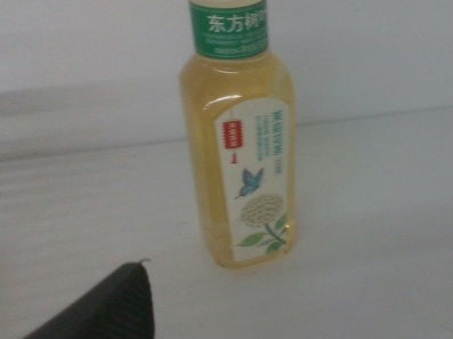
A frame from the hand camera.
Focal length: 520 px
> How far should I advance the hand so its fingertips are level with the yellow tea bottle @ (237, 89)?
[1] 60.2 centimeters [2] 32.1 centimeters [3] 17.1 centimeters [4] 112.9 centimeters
3
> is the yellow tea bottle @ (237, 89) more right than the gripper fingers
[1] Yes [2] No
2
